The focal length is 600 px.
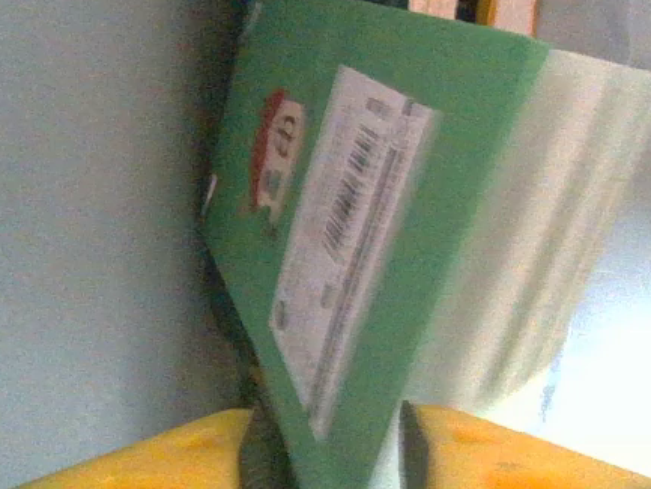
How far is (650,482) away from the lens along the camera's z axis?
6.7 centimetres

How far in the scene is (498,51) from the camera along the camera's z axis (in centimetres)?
8.3

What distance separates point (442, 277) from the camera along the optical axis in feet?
0.284

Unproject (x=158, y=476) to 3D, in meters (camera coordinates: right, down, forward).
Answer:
(-0.020, 0.027, 0.071)

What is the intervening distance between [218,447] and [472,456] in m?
0.032

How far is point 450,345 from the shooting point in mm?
93

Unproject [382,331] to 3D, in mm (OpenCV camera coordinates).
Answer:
(9, 14, 97)

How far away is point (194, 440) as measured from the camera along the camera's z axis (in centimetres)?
7.9

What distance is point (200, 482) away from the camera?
68 mm

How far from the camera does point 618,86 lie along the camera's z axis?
0.313 feet

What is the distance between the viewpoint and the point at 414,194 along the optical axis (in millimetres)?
95

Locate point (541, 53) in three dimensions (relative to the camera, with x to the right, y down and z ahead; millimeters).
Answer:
(29, -26, 80)

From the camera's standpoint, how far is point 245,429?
0.082m
